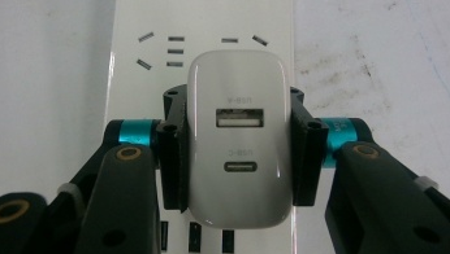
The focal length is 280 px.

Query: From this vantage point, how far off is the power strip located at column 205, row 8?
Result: Relative to the camera, the power strip located at column 205, row 8 sits at a depth of 13.5 centimeters.
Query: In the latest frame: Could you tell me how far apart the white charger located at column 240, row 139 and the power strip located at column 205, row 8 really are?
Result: Measured in 3D, the distance from the white charger located at column 240, row 139 to the power strip located at column 205, row 8 is 7.7 centimeters.
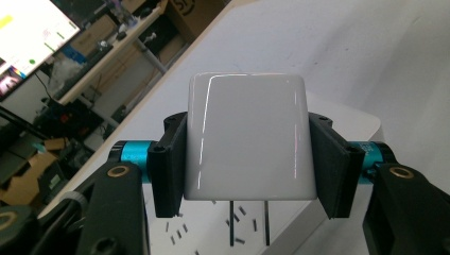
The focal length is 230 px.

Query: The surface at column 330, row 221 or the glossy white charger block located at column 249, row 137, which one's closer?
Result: In the depth comparison of the glossy white charger block located at column 249, row 137 and the surface at column 330, row 221, the closer one is the glossy white charger block located at column 249, row 137.
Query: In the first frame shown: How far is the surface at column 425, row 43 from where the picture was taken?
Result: The camera sees the surface at column 425, row 43 at a depth of 17.2 centimeters.
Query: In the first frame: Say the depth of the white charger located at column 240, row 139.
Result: The range from the camera to the white charger located at column 240, row 139 is 9.0 centimeters.
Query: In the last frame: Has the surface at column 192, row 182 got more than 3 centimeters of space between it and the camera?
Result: Yep
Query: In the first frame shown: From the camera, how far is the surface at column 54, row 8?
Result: The surface at column 54, row 8 lies at roughly 16.2 centimeters from the camera.
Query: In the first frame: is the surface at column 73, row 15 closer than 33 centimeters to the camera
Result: Yep
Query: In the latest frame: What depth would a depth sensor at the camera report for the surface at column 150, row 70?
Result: Along the camera's viewing axis, the surface at column 150, row 70 is 194.2 centimeters out.
